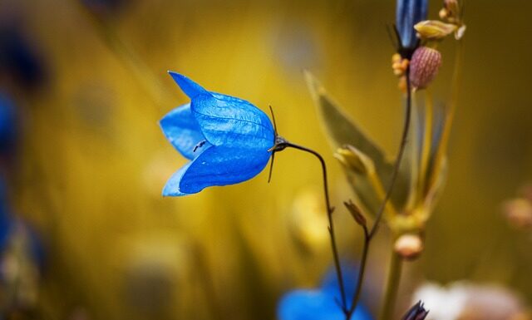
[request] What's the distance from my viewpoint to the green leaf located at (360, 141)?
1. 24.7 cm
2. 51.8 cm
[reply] 1. 24.7 cm
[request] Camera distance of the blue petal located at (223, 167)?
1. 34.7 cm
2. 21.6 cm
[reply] 2. 21.6 cm
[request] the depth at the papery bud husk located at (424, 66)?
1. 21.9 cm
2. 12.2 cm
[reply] 1. 21.9 cm
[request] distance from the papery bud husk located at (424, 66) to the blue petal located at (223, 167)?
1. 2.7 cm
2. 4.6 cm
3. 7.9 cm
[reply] 2. 4.6 cm
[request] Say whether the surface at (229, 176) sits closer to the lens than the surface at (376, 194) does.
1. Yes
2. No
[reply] 1. Yes
